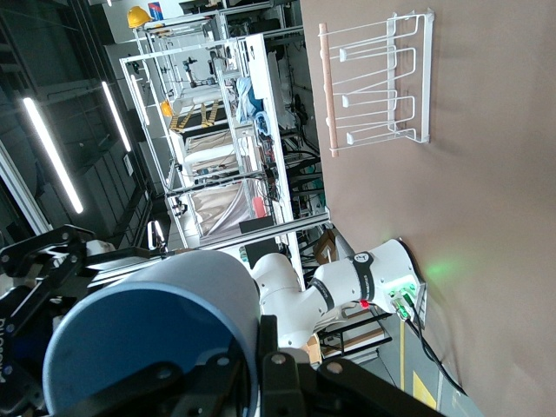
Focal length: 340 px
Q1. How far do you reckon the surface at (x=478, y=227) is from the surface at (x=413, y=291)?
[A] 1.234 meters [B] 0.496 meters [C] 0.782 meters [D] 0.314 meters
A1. D

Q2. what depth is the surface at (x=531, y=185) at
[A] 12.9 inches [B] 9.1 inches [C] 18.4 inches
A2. C

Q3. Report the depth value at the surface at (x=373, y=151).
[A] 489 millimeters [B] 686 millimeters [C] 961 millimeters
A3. C

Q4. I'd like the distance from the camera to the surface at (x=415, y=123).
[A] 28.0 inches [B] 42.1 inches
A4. A

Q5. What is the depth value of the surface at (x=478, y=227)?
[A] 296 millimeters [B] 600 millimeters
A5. B

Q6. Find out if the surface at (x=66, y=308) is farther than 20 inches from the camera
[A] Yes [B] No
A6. B

